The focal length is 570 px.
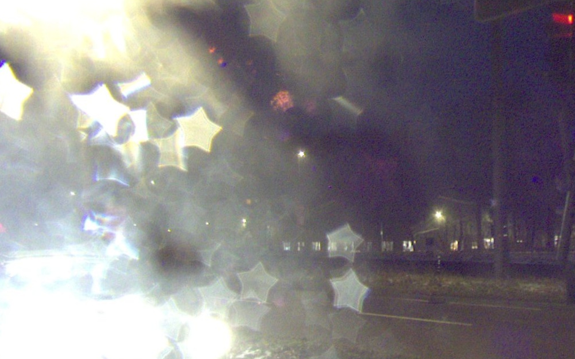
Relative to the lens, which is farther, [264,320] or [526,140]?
[526,140]

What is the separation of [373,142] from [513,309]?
5180cm

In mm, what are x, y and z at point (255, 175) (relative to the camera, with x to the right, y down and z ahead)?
(-3990, -386, 76006)

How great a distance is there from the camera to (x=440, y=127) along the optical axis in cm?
6547

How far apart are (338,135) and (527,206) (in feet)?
76.7

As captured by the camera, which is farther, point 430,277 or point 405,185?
point 405,185

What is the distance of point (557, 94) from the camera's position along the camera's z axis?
4.32m

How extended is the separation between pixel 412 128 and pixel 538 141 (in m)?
16.9

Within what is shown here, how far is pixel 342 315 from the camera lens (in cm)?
1209

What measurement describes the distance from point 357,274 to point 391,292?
447cm

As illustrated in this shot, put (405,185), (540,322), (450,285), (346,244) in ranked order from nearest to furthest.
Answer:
(540,322) → (450,285) → (405,185) → (346,244)

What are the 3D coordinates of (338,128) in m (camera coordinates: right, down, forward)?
(5.98, -5.67, 66.18)

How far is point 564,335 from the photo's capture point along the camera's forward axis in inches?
332

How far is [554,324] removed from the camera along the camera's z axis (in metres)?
9.64

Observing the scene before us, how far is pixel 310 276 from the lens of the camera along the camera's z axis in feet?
70.2

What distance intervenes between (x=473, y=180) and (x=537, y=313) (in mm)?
52111

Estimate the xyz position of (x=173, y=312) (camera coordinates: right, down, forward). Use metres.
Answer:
(-1.03, 1.19, 5.39)

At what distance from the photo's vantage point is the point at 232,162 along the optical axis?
267ft

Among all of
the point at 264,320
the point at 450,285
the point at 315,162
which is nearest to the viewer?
the point at 264,320

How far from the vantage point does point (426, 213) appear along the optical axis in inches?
2390

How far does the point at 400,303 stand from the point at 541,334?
6.18 metres

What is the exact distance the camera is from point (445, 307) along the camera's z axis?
13.0 m

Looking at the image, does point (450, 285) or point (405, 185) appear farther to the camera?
point (405, 185)
